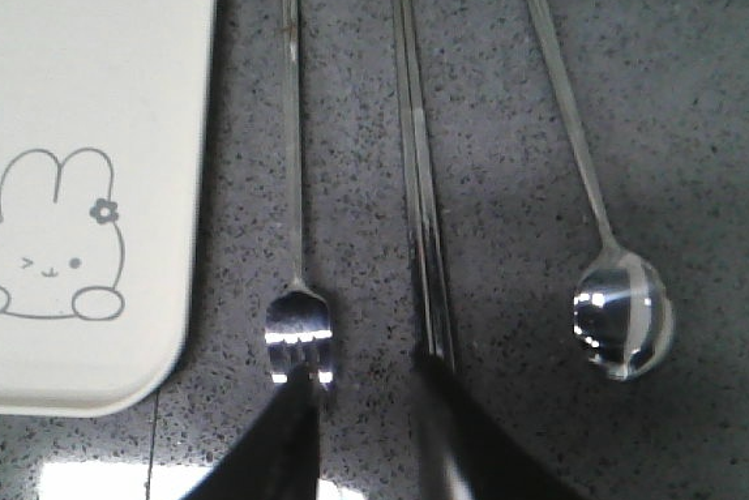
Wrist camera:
the depth at the tray? Don't guess: give "N/A" if it isn't shown.
Around 273 millimetres.
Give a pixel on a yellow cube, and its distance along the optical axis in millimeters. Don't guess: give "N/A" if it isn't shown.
N/A
Locate a fork with one point. Don't guess: give "N/A" if it isn't shown.
x=295, y=247
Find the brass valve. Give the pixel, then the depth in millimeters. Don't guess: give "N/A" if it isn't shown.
N/A
Gripper pointing at the spoon located at x=621, y=306 with under 50 millimetres of offset from its axis? (Y/N)
Don't guess: give "N/A" if it isn't shown.
N
